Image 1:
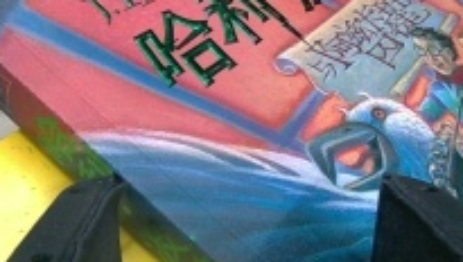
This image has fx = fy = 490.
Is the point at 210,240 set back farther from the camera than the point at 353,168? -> No.
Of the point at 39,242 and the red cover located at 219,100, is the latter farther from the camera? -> Yes.
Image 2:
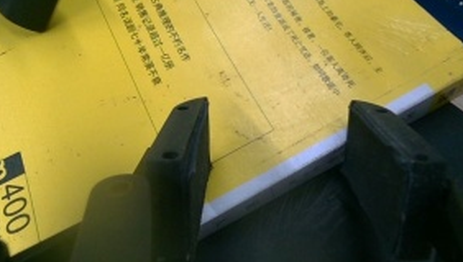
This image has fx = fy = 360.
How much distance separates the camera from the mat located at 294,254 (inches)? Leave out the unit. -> 4.3
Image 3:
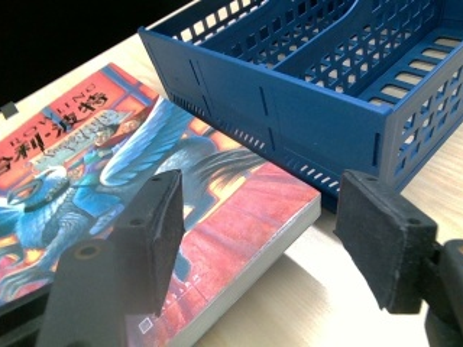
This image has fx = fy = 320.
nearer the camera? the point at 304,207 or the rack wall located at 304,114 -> point at 304,207
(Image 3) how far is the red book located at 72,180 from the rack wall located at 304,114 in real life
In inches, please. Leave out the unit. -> 6.2
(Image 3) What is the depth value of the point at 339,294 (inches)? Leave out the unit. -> 7.4
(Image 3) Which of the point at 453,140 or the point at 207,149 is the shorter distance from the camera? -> point at 207,149
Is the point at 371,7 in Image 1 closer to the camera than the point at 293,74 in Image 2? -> No.
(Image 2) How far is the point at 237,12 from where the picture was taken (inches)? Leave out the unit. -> 5.1
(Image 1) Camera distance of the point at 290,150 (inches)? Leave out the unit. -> 4.2
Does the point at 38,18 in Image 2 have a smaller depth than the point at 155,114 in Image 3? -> Yes.
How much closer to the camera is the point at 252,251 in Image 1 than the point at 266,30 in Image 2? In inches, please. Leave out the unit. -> 1.4
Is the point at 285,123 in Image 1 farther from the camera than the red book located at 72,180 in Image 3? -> No.
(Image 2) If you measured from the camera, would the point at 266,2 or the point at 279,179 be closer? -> point at 279,179
